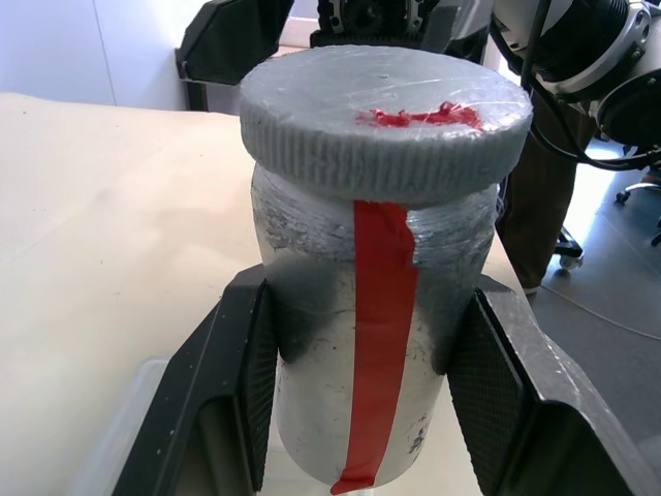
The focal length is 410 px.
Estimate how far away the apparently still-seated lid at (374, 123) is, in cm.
6.2
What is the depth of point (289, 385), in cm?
9.1
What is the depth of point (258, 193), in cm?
7.0
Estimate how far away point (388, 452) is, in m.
0.09
